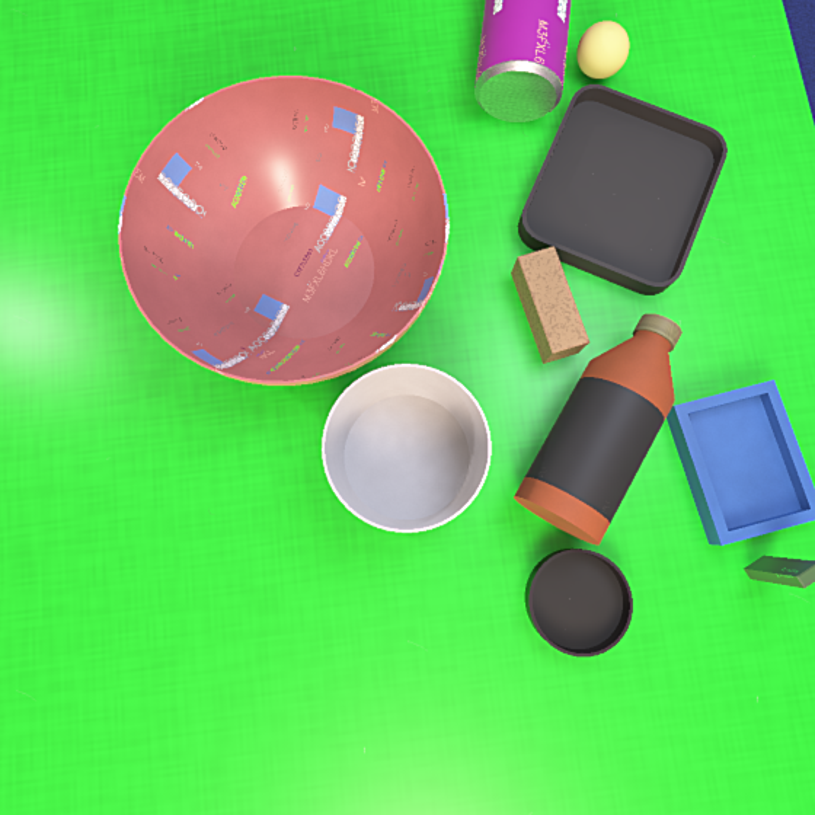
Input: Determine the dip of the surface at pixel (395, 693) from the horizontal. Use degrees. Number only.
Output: 0
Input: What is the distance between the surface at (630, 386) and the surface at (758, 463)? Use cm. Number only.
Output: 13.0
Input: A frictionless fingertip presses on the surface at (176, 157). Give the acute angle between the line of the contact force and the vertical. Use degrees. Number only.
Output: 71
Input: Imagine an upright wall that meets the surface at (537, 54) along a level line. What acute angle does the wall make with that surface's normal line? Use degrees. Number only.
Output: 14
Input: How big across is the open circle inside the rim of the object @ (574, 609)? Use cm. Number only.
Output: 6.6
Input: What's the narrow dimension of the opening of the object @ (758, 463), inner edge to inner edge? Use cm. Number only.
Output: 6.1
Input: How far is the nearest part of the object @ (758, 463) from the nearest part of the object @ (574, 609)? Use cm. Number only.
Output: 7.0
